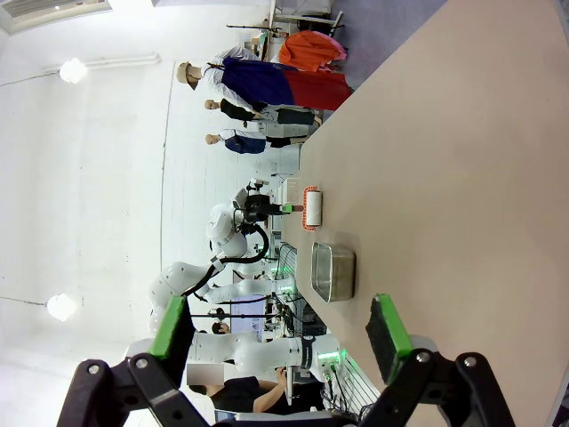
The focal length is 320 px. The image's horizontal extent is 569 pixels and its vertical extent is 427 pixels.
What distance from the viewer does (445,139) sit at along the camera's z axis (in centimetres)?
36.7

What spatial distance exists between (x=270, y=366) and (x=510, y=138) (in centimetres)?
106.2

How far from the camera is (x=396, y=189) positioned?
1.635 ft

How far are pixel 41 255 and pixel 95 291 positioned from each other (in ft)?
3.383

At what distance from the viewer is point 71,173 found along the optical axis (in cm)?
397.1

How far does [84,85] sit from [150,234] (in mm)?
2623

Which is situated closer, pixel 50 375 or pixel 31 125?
pixel 50 375

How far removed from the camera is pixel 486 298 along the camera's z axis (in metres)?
0.284

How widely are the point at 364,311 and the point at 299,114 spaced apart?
3.998m

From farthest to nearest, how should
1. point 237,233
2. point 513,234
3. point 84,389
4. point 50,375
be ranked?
point 50,375
point 237,233
point 513,234
point 84,389

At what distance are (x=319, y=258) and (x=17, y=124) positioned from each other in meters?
5.438

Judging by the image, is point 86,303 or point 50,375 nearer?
point 50,375

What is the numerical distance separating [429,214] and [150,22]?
4.735 meters

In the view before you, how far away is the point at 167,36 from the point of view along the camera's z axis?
3974 millimetres

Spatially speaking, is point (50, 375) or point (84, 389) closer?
point (84, 389)

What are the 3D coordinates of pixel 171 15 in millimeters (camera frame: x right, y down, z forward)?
(-1573, -2762, 3597)

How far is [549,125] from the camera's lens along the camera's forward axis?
0.203 metres

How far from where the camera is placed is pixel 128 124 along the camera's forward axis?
4.242 m

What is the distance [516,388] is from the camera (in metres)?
0.217

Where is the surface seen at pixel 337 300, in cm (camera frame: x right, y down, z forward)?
(10.7, 17.2, 65.5)

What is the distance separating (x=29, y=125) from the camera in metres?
3.750

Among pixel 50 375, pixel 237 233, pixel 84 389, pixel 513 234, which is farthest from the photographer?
pixel 50 375

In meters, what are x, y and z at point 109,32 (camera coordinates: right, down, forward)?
(-2.569, -2.699, 3.639)
